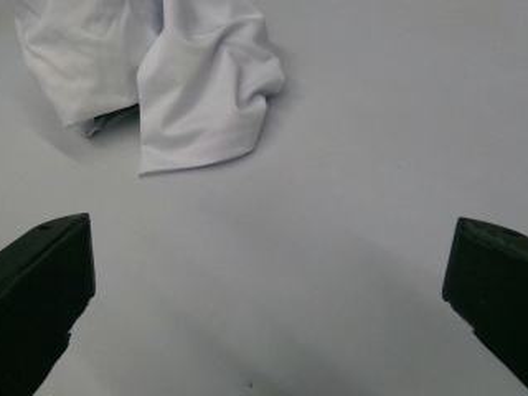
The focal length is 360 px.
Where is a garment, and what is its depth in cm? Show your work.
Location: (155, 75)
Edge pixels: (40, 87), (281, 87)
Apparent size = 281 - 40 = 241 px
True size: about 15.2 cm
Distance from the camera = focal length * true size / apparent size = 360 * 15.2 / 241 = 22.7 cm
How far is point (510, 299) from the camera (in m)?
0.072
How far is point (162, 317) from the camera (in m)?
0.155
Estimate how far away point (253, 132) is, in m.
0.211
